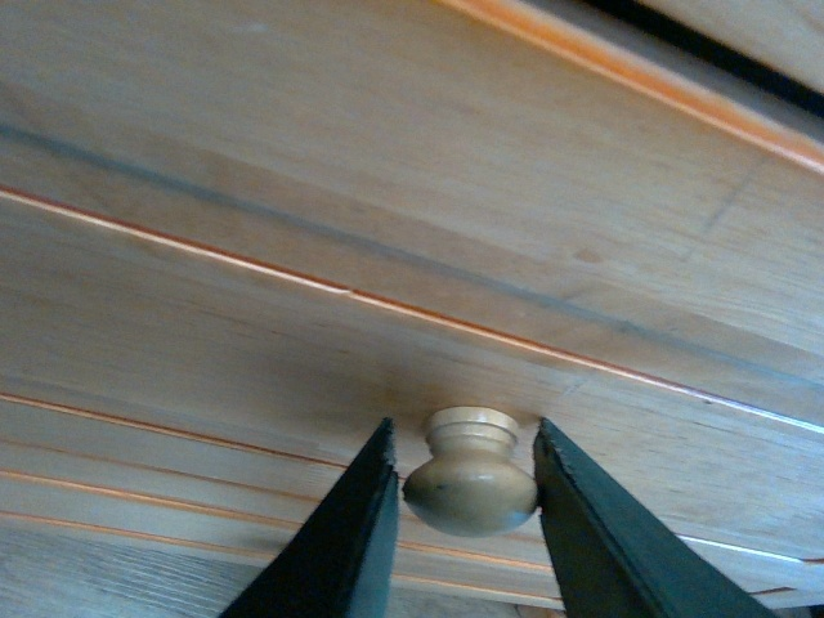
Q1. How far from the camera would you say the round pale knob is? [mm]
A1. 84

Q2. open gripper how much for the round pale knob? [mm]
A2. 19

